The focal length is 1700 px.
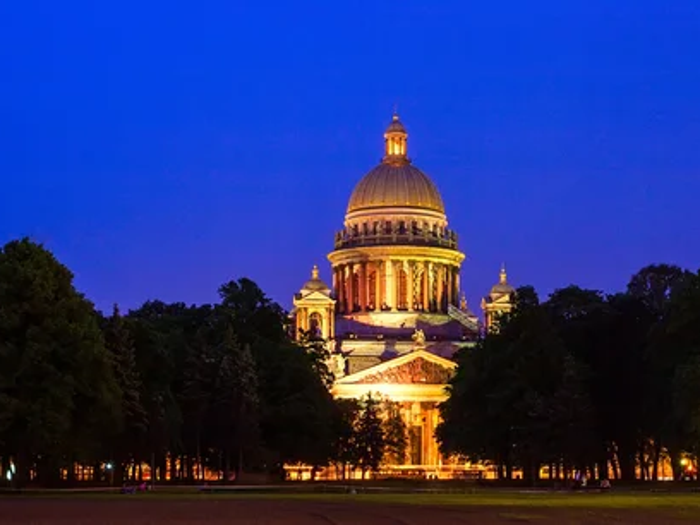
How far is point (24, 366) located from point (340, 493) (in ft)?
51.4

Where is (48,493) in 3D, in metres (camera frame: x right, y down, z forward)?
(-12.55, 9.62, 71.00)

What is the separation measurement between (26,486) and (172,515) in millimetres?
31700

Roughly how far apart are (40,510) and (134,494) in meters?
19.6

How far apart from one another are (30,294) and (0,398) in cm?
566

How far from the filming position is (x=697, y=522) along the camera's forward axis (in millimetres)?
43709

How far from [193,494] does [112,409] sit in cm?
847

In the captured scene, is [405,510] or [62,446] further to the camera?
[62,446]

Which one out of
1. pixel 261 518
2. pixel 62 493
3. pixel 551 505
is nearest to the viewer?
pixel 261 518

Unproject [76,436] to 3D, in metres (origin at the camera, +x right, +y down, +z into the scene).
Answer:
(-12.55, 7.99, 78.13)

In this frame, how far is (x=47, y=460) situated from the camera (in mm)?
80291

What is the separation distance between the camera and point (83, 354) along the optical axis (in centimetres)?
7693

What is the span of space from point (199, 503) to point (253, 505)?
266 centimetres

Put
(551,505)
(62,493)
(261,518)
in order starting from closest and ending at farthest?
1. (261,518)
2. (551,505)
3. (62,493)

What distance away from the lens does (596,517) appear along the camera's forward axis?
46.5m

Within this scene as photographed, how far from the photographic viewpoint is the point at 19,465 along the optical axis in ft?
258

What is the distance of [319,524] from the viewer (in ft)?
140

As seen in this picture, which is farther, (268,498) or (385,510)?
(268,498)

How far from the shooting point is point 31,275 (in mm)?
77232

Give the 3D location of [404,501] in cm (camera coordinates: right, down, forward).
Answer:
(201, 889, 6297)

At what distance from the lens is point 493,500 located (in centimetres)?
6589

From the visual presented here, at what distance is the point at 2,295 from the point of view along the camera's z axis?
252 feet

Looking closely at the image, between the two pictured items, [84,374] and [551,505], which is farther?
[84,374]
